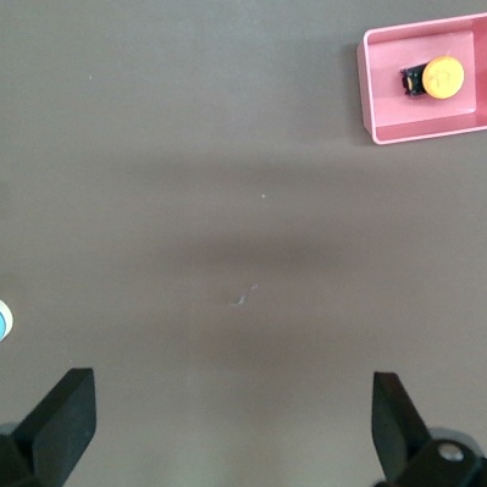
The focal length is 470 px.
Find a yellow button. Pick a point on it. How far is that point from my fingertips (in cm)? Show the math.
Where the fingertips would meet: at (238, 383), depth ≈ 16.4 cm
Yellow button: at (443, 75), depth ≈ 44.3 cm
Ahead = object depth − fingertip depth = 44.3 − 16.4 = 27.9 cm
Right of the fingertips ≈ 17.5 cm
Down from the fingertips ≈ -18.9 cm
Distance = √(ahead² + right² + down²) = √(27.9² + 17.5² + (-18.9)²) = 38.0 cm
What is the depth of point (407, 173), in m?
0.55
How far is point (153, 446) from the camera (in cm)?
63.3
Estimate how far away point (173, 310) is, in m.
0.58
